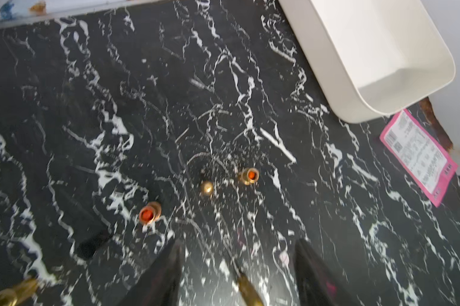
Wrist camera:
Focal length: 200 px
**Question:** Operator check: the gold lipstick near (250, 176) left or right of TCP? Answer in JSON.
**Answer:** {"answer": "right"}

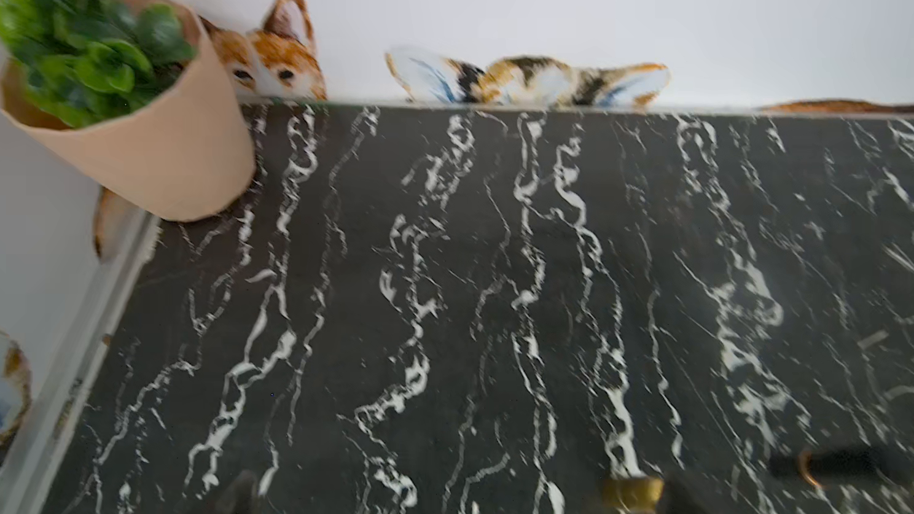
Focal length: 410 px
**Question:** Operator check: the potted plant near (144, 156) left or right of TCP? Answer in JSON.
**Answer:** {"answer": "left"}

